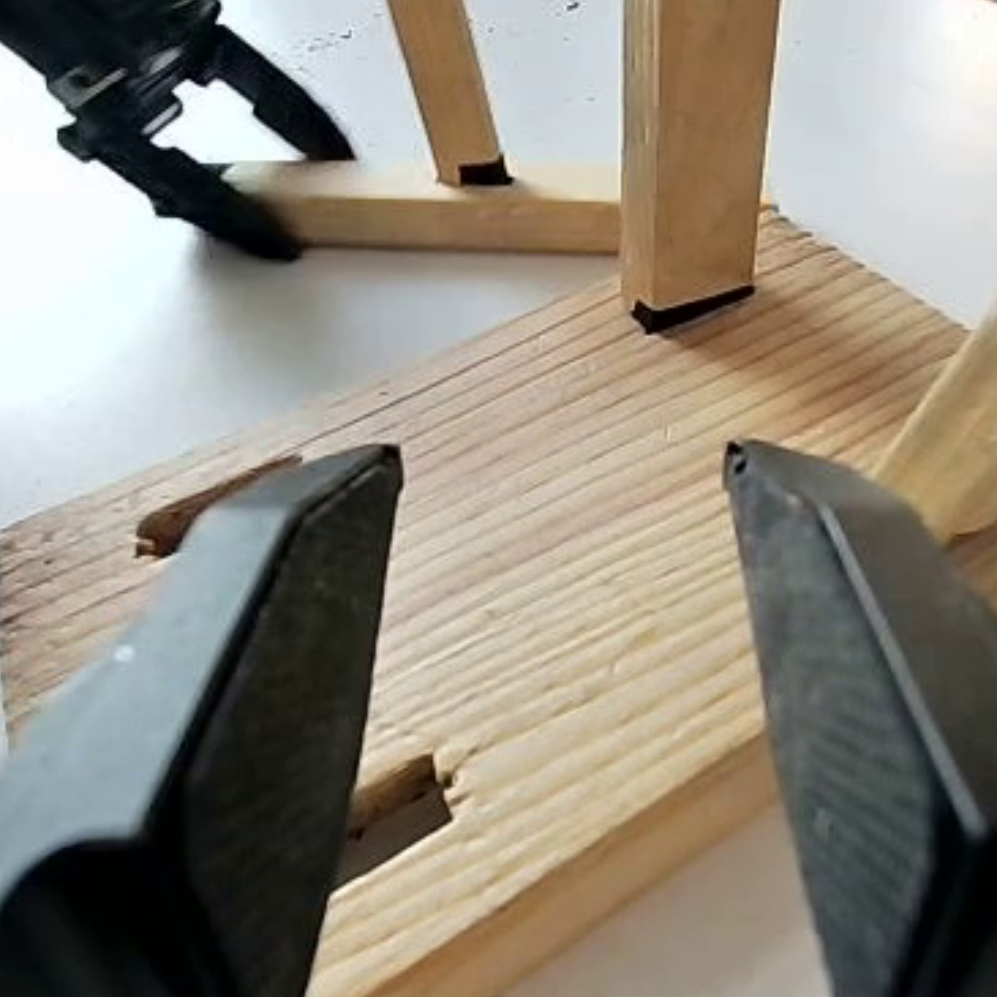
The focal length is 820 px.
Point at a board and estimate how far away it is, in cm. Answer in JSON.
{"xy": [567, 723], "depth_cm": 14.8}
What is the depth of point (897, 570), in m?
0.069
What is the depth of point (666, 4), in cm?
18.1
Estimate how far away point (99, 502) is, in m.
0.201
